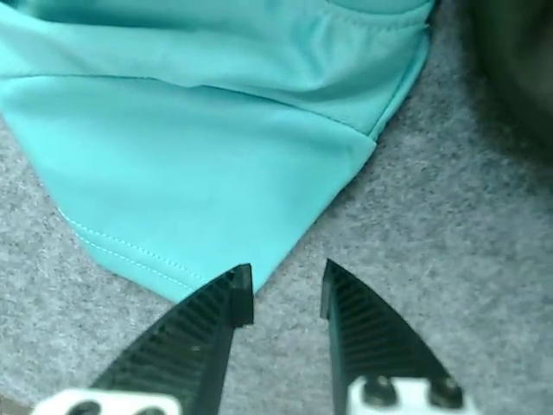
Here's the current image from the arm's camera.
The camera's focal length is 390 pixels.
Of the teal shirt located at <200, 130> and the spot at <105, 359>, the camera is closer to the teal shirt located at <200, 130>.
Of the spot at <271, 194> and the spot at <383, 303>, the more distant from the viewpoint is the spot at <271, 194>.
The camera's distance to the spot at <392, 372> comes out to eight centimetres.
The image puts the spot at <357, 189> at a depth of fifteen centimetres.
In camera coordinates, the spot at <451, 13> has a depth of thirteen centimetres.
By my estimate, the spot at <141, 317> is eighteen centimetres from the camera.
